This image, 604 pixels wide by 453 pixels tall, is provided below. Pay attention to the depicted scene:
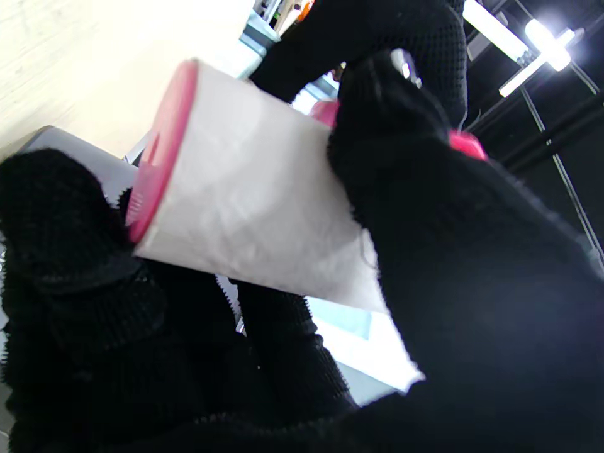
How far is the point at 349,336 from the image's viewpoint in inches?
25.20

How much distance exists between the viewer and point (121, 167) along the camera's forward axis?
1.015 feet

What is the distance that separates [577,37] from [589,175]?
54.72 inches

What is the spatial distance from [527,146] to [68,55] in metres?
4.014

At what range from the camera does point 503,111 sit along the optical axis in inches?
154.20

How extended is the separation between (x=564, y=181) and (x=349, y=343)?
10.871 ft

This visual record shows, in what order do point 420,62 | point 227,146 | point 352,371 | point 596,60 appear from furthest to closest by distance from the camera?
1. point 596,60
2. point 352,371
3. point 420,62
4. point 227,146

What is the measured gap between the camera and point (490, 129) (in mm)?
4038

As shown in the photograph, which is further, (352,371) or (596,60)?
(596,60)

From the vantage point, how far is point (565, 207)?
3.081 m

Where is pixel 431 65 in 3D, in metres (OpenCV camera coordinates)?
(0.054, -0.067, 0.152)

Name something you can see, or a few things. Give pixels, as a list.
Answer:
- white refill roll (255, 207)

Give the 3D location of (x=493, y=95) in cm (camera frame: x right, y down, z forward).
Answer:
(207.3, -142.5, 402.5)

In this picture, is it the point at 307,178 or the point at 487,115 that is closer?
the point at 307,178

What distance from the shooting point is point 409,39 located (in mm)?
148

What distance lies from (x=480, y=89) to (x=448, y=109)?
15.469 ft

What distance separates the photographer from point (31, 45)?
228mm

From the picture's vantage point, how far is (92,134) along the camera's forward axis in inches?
15.36
